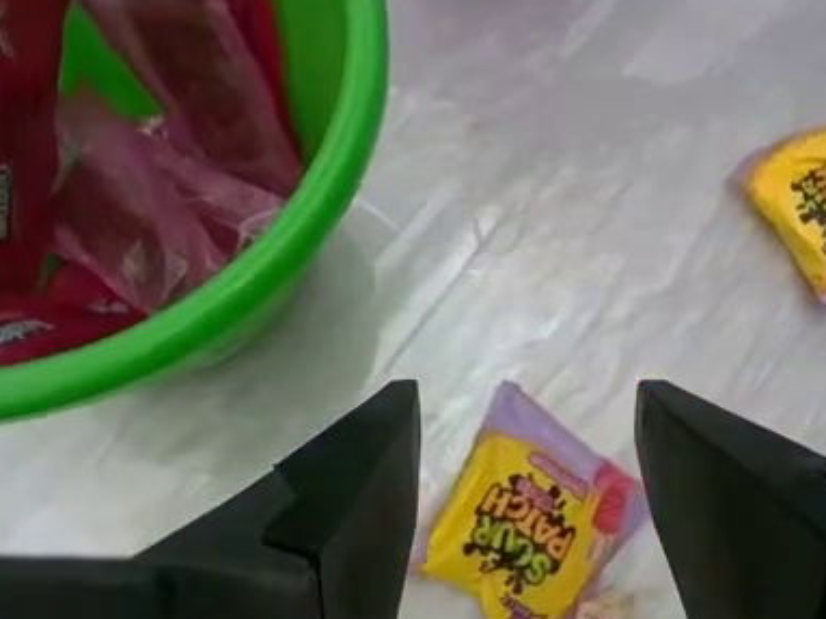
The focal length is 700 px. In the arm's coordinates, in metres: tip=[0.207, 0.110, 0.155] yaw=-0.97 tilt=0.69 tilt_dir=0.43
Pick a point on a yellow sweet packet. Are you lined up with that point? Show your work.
Yellow sweet packet: at (514, 533)
Going straight down, the gripper lands at: (438, 492)
Gap right in the picture ~ 0.026 m
Gap up in the picture ~ -0.014 m
Picture right, in the arm's axes = (cos(yaw), sin(yaw)) = (cos(-0.97), sin(-0.97)) = (0.565, -0.825)
Picture up, in the arm's axes = (-sin(yaw), cos(yaw)) = (0.825, 0.565)
Move = gap right * picture right + gap up * picture up = 0.026 * (0.565, -0.825) + (-0.014) * (0.825, 0.565) = (0.003, -0.029) m
Target = tip + move = (0.207, 0.110) + (0.003, -0.029) = (0.210, 0.081) m
Distance to move = sqrt(0.003**2 + (-0.029)**2) = 0.029 m
Lined up (within 0.02 m)? 0.029 >= 0.02, so no
